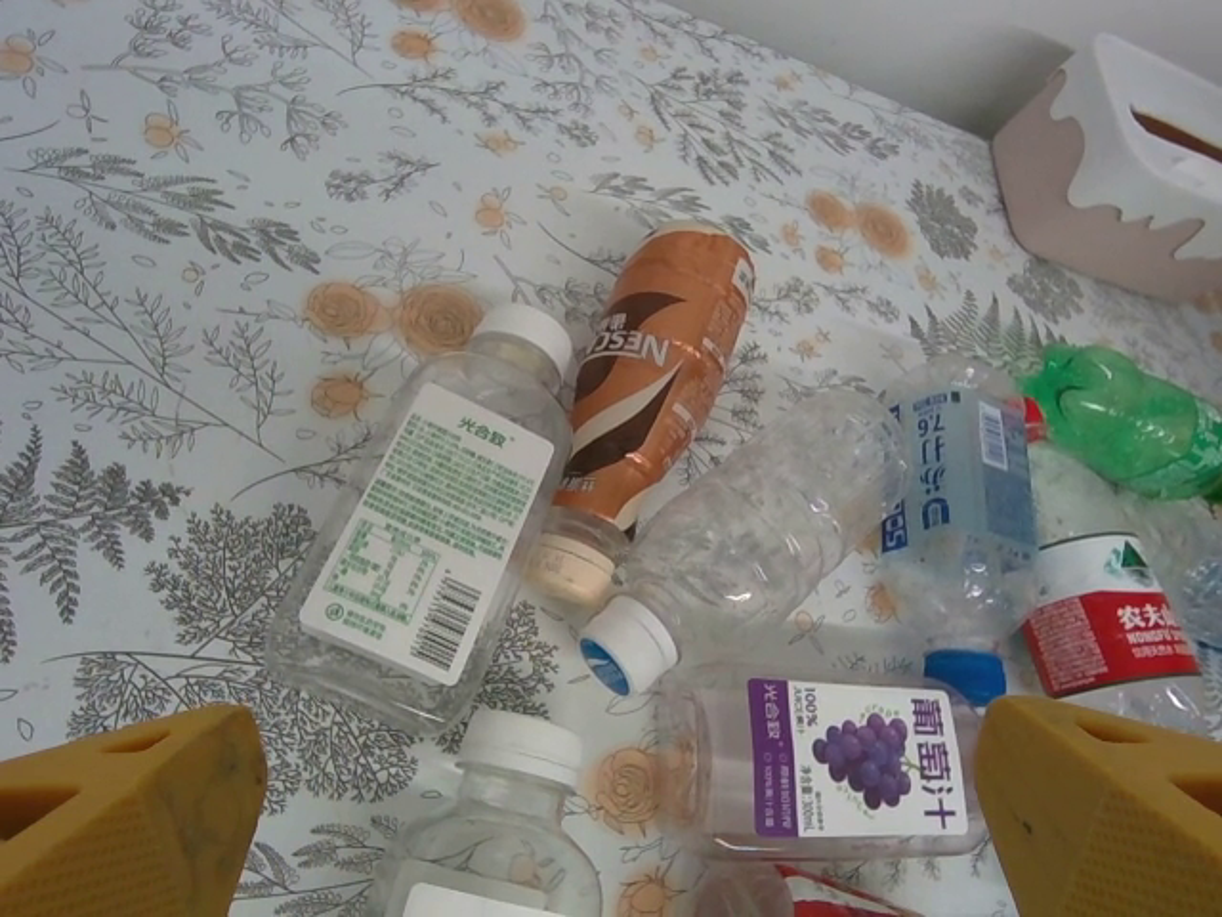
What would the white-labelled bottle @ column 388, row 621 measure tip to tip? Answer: 15.6 cm
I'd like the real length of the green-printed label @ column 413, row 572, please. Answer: 9.1 cm
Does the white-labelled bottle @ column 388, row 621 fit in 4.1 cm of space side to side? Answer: nope
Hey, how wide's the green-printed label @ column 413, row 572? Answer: 5.2 cm
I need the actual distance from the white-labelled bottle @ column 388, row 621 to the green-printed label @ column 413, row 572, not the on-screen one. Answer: 1.8 cm
